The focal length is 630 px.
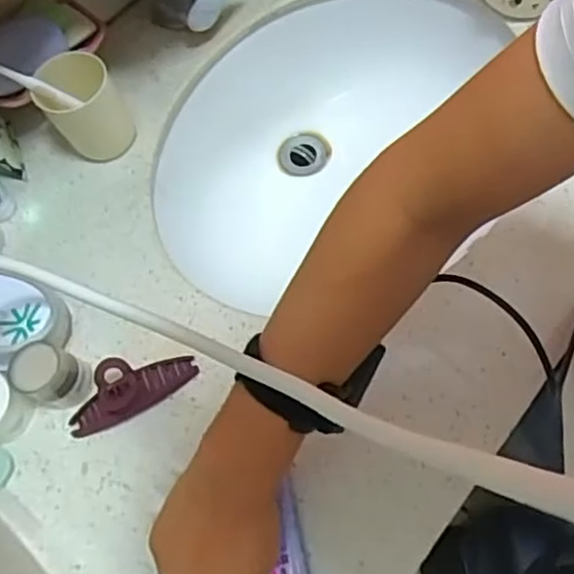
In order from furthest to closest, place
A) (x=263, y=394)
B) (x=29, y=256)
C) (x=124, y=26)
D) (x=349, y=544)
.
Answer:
(x=124, y=26) > (x=29, y=256) > (x=349, y=544) > (x=263, y=394)

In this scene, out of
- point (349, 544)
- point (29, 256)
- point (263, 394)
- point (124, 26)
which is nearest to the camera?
point (263, 394)

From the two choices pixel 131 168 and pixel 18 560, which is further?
pixel 131 168

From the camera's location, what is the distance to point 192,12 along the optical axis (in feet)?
2.01

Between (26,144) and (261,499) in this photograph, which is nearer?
(261,499)

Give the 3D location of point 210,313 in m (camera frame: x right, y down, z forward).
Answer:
(-0.064, 0.020, 0.565)

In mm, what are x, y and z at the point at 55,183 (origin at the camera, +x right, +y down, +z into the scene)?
(-224, -104, 637)

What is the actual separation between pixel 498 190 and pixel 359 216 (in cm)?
8.1

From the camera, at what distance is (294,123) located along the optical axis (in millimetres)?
801

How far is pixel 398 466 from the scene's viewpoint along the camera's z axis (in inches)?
19.87

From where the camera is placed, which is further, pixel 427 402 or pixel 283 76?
pixel 283 76

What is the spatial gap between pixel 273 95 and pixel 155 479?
18.05 inches

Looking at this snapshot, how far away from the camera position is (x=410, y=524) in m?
0.49

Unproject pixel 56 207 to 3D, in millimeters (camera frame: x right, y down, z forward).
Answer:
(-219, -79, 627)

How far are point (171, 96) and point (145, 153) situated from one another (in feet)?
0.23

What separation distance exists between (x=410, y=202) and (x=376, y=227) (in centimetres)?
2.5

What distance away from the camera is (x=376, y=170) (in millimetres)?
343

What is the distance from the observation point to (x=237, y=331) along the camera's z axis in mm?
559

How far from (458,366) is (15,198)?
44.2 centimetres

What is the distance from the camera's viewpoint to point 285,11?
68.5cm

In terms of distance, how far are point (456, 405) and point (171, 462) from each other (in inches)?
8.90

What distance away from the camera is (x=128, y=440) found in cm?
54.0

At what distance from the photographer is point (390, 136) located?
2.611 feet
